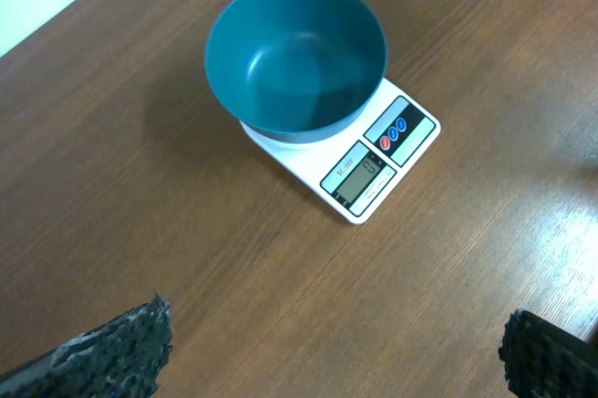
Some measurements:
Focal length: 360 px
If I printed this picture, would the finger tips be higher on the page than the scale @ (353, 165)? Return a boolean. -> False.
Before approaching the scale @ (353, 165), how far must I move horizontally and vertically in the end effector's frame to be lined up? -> It's 11 millimeters to the right and 66 millimeters down.
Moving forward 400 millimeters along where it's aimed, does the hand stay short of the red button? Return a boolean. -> false
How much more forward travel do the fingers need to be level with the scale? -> Around 295 millimeters forward.
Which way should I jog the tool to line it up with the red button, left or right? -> Right.
